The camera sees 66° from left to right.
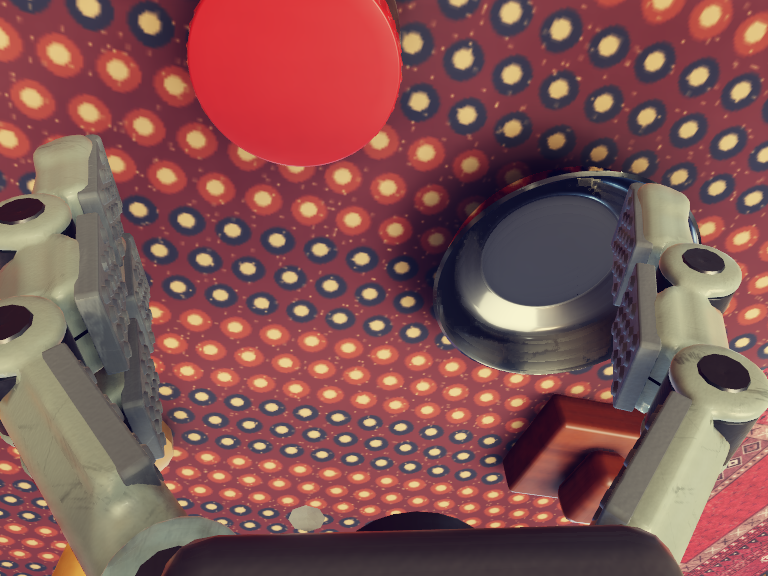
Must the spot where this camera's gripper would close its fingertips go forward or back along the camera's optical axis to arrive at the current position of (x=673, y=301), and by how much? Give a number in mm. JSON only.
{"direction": "back", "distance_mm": 37}

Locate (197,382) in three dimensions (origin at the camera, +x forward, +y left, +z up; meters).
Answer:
(0.403, 0.127, -0.064)

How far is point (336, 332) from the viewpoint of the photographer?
378 millimetres

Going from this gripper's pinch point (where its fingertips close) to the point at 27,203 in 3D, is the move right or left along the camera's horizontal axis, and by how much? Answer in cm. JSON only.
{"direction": "left", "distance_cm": 6.1}

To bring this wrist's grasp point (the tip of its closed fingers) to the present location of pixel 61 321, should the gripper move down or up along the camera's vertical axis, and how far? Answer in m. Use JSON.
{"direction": "down", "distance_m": 0.022}

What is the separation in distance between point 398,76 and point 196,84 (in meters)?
0.07

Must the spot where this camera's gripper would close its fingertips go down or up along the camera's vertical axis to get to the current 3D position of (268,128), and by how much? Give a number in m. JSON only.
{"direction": "up", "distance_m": 0.043}

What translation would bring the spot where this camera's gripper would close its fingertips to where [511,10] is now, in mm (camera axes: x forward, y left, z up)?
(111, -57, 102)

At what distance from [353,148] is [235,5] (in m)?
0.07

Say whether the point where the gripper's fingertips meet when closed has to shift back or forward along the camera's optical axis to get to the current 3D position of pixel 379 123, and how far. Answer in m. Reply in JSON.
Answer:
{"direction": "forward", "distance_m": 0.082}

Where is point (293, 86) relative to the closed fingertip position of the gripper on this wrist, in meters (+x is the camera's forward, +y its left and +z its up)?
(0.071, 0.031, 0.056)

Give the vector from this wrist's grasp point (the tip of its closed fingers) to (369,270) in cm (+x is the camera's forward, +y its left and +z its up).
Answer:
(20.2, 0.7, -0.7)

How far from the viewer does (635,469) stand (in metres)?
0.08

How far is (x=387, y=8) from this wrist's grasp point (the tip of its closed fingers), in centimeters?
10.0

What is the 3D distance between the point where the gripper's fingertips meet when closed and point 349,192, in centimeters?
17.0

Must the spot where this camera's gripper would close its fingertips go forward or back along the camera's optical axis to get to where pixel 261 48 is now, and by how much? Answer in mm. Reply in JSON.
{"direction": "forward", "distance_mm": 61}

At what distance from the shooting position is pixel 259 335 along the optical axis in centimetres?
37.7

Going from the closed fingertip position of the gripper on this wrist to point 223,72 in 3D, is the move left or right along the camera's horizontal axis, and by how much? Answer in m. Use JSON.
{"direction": "left", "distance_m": 0.055}

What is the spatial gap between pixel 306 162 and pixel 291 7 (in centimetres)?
5.8

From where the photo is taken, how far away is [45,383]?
0.250ft
